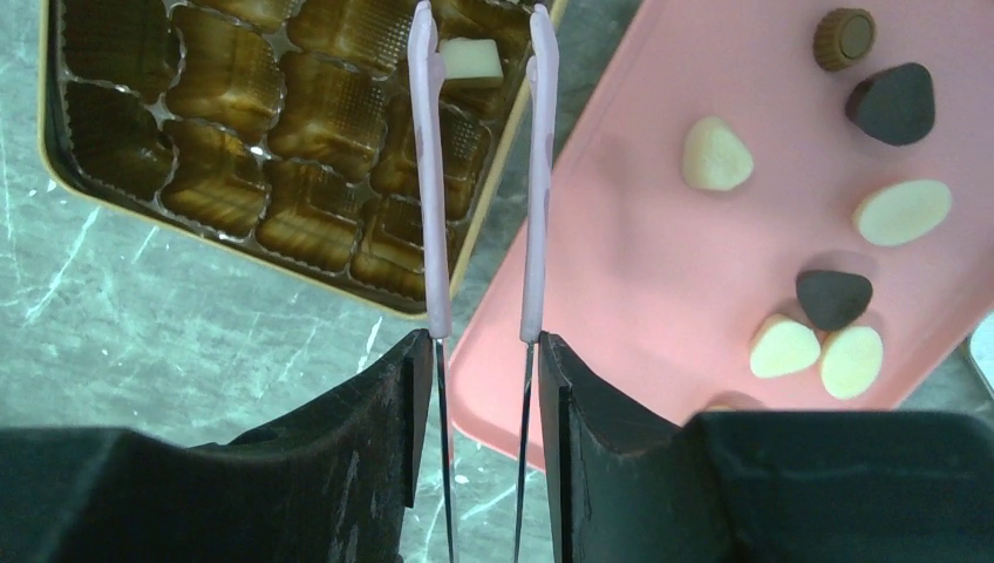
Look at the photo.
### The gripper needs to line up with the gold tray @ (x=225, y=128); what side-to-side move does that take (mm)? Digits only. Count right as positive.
-111

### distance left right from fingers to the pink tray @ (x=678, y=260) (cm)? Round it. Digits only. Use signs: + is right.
+9

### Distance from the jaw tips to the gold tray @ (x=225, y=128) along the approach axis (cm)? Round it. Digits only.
10

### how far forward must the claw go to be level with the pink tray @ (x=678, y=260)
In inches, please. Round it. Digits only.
4

